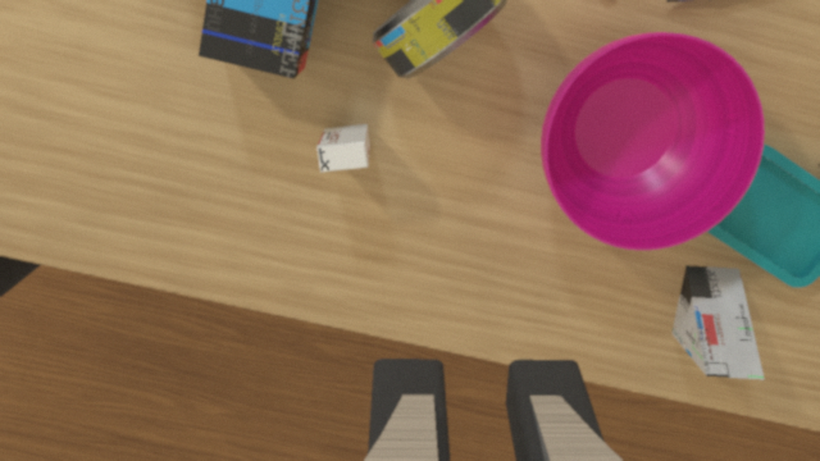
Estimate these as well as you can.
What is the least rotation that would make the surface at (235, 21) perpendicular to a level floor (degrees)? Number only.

90

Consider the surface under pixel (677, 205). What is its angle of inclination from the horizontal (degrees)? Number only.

60

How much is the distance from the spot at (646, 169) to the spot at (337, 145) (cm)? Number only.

23

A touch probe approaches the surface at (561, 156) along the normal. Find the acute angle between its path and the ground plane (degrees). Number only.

45

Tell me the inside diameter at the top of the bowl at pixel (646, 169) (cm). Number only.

13

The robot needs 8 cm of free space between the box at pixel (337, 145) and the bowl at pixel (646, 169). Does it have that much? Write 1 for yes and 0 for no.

1

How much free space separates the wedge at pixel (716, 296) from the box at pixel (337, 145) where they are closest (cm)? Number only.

26

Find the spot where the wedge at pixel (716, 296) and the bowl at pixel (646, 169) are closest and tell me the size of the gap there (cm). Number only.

7

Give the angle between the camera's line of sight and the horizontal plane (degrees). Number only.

72

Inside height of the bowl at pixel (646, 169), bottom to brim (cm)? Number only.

6

